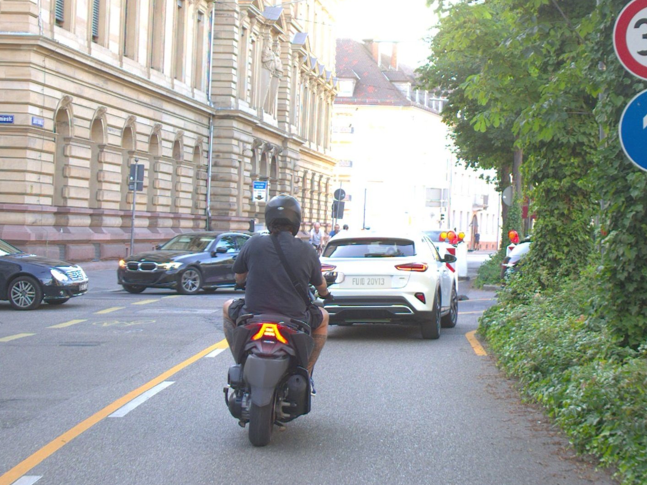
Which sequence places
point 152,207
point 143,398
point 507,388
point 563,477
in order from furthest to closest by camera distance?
point 152,207, point 507,388, point 143,398, point 563,477

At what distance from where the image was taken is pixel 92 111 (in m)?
41.3

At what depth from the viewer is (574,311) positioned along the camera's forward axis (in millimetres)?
17549

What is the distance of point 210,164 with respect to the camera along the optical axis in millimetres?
57938

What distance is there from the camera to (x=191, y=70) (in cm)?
5441

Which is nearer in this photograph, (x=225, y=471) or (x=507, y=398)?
(x=225, y=471)

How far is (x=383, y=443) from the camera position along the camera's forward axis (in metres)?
10.8

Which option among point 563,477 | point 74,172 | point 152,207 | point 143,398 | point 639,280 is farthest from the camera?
point 152,207

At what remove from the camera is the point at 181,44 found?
170ft

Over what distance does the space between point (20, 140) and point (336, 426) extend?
26842 mm

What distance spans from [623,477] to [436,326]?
11.2 m

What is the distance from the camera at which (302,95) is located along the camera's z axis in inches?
2875

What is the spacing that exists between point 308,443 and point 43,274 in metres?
18.0

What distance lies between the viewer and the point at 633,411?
938 cm

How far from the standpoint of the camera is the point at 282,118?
222 feet

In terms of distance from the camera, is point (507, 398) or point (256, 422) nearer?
point (256, 422)

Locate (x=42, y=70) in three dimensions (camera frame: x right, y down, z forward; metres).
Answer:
(-6.71, -4.09, 37.25)

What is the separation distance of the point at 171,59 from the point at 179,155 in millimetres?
3161

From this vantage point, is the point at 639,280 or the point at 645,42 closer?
the point at 645,42

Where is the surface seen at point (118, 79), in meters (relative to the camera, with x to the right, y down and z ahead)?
(-5.77, -4.56, 43.81)

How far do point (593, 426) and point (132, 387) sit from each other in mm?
5323

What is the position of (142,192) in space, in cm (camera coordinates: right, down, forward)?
(-551, -151, 4768)

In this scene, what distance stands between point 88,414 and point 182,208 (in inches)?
1585
